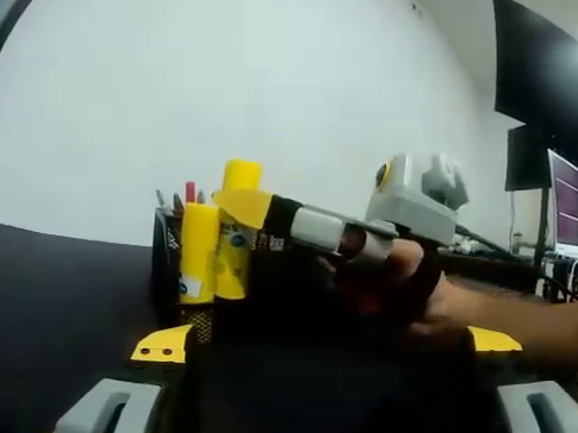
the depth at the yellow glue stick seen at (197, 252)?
17.6 cm
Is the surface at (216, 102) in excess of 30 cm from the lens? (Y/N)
Y
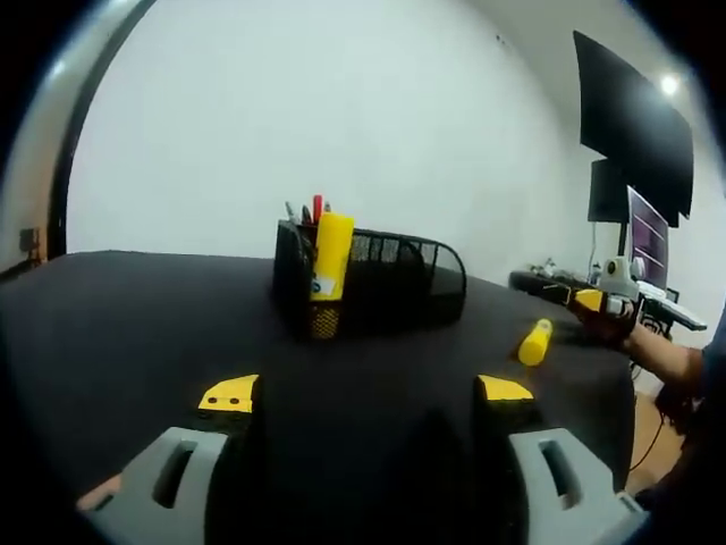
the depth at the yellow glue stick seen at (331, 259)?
19.7 cm
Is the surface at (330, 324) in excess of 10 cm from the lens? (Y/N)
Y
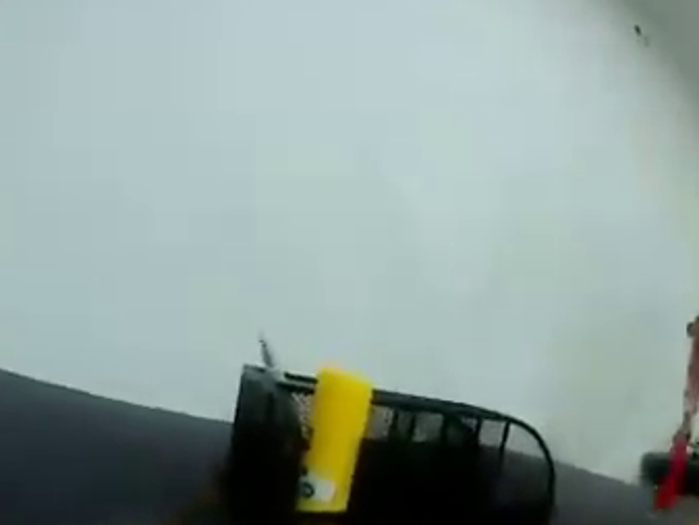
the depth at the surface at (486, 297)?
80.9 cm
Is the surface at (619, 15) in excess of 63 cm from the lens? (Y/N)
Y
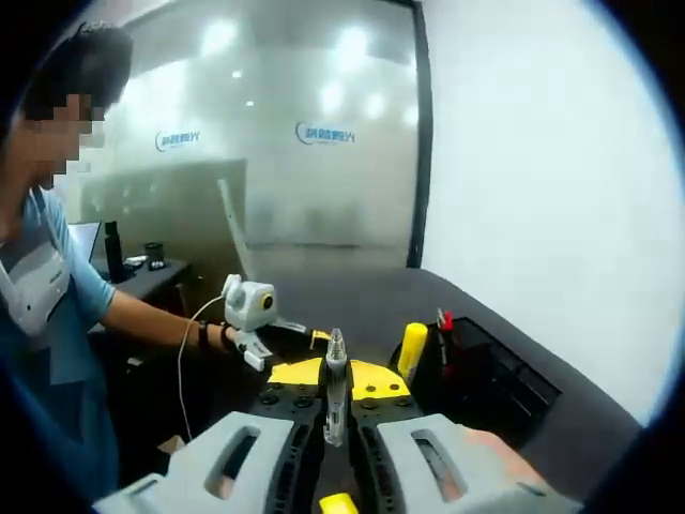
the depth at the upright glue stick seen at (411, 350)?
27.5 cm
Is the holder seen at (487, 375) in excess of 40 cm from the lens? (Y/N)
N
